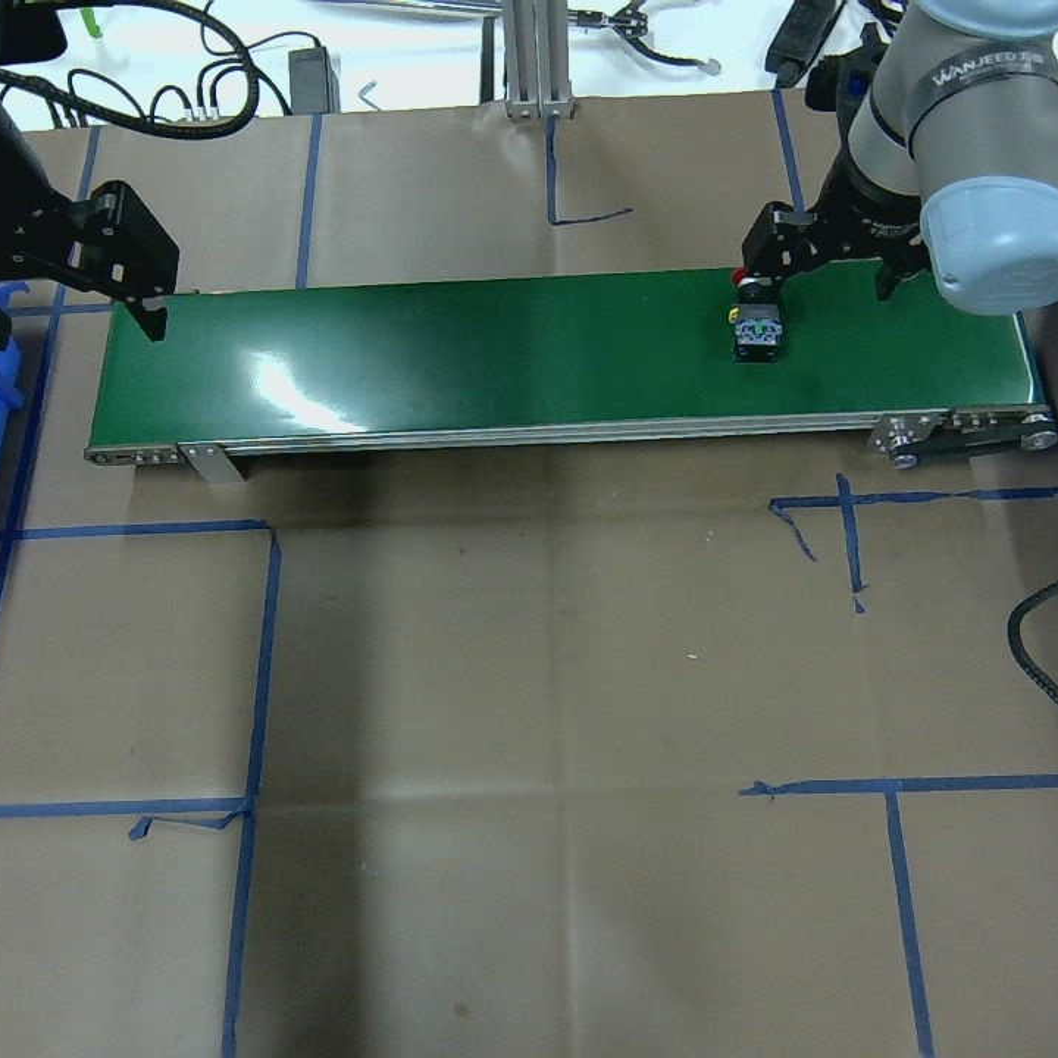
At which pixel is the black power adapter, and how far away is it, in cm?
(315, 84), 121.0 cm
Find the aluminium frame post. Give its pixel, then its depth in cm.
(537, 53), 99.5 cm
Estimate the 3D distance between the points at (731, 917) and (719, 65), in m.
0.941
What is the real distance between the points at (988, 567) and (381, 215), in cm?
66.0
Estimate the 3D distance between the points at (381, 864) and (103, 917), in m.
0.211
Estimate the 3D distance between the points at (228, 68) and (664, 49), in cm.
51.2
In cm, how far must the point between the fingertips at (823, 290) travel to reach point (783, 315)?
5.2
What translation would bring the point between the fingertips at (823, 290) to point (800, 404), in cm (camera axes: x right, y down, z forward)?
-1.4, 8.9, 2.0
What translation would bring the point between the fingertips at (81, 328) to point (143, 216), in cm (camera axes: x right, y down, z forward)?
6.4, -4.1, -7.4
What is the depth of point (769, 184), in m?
1.021
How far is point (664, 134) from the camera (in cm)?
104.9
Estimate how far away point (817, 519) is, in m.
0.868
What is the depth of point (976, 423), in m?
0.836
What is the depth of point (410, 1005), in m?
0.732
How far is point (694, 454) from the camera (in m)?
0.902
